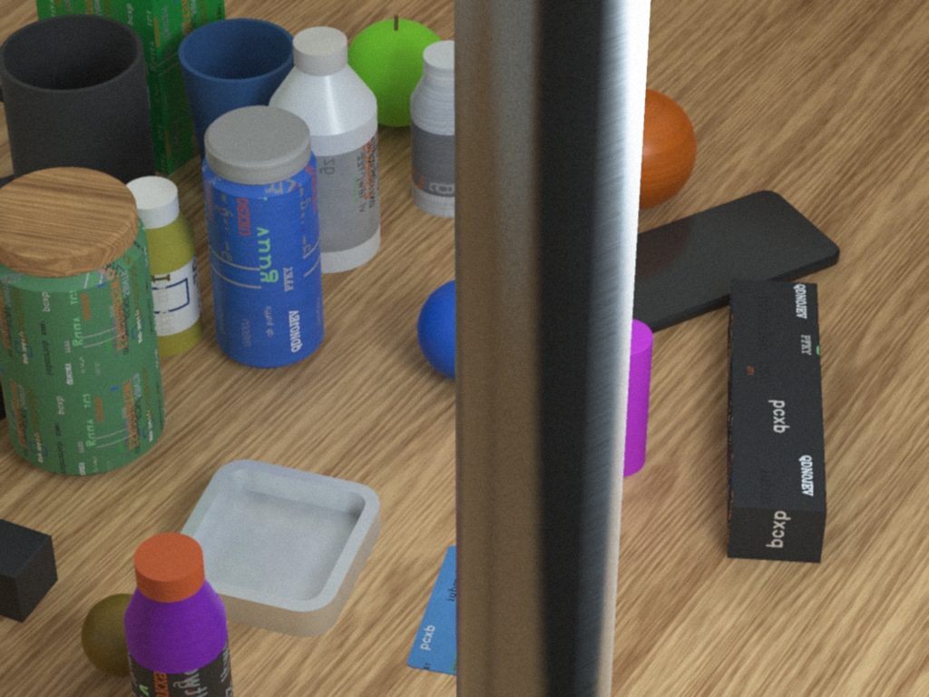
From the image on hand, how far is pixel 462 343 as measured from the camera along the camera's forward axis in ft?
2.051

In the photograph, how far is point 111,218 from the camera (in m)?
1.202

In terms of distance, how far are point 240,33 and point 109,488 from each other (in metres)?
0.314

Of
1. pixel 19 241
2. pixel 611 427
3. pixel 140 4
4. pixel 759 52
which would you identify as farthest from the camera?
pixel 759 52

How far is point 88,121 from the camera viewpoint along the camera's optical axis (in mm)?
1368

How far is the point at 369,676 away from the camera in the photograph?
116.5cm

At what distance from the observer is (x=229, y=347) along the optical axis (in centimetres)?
133.5

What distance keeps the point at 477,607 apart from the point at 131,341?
1.916 feet

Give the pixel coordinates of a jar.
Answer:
[77,323]

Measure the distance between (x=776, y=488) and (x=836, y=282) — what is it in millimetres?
226

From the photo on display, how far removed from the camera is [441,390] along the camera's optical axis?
1.328 meters

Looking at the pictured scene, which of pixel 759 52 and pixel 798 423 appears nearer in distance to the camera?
pixel 798 423

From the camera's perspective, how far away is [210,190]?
4.174 ft

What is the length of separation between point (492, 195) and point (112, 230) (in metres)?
0.637

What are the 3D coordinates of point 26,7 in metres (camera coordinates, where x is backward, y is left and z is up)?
(-1.632, 0.295, 0.229)

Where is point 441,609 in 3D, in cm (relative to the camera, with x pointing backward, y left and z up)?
(-119.9, 1.1, -12.9)

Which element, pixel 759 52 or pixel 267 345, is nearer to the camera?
pixel 267 345

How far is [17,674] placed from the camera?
3.826ft
